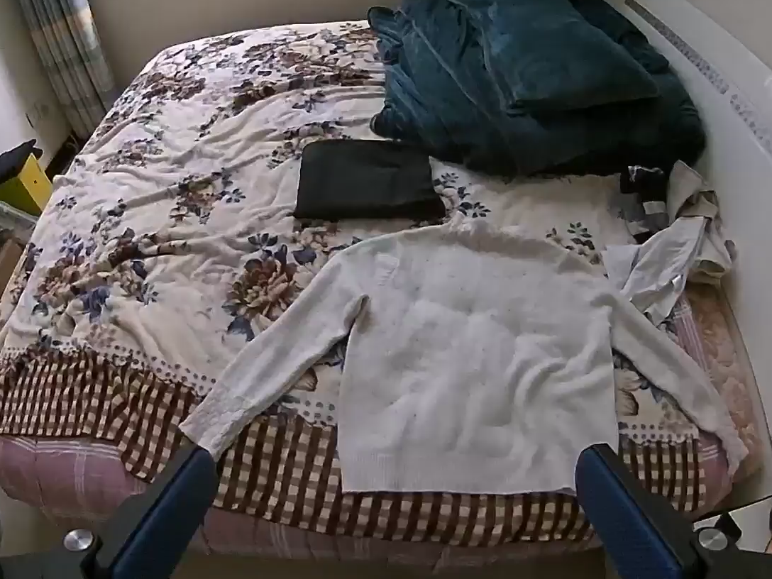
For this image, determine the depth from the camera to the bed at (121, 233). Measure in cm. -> approximately 90.9 cm
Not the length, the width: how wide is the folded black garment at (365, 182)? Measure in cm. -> approximately 30.7 cm
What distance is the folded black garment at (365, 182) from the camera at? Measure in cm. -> approximately 95.6 cm
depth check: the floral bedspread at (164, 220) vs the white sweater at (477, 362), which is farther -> the floral bedspread
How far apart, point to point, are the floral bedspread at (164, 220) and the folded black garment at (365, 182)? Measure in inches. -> approximately 19.6 in
